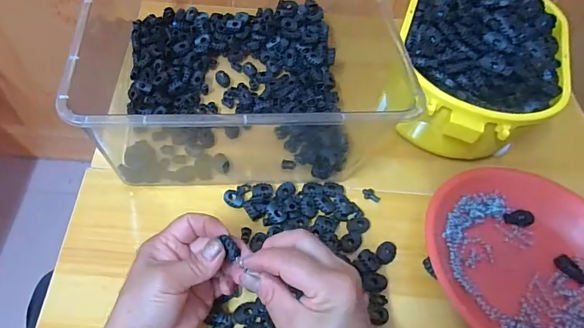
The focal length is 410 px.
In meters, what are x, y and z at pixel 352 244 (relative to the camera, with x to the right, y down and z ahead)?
(0.055, 0.078, 0.423)

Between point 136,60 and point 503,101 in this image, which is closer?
point 503,101

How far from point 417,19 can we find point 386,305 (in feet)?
1.00

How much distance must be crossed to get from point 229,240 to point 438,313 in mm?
212

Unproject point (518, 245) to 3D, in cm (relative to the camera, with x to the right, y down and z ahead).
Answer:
(21.9, 7.9, 45.5)

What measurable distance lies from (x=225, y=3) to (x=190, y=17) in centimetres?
9.2

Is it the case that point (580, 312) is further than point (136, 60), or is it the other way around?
point (136, 60)

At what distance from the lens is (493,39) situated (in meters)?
0.43

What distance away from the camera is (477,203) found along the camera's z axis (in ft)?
1.54

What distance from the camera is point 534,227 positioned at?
47.0 centimetres

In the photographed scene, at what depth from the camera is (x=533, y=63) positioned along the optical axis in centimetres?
44.1

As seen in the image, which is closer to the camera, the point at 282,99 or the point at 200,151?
the point at 200,151

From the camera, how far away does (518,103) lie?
425 mm

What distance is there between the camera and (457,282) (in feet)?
1.38

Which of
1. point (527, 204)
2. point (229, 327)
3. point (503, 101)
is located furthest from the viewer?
point (527, 204)

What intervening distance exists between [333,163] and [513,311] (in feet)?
0.69

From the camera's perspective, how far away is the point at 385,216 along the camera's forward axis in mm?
457

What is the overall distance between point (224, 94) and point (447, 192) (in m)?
0.27

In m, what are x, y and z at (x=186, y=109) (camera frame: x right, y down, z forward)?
(-0.130, -0.067, 0.477)

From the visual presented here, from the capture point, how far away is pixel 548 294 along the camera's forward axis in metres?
0.43

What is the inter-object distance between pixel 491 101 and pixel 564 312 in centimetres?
20.4

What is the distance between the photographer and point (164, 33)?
1.662 ft

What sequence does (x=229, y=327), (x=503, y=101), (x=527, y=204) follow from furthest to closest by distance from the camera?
1. (x=527, y=204)
2. (x=503, y=101)
3. (x=229, y=327)
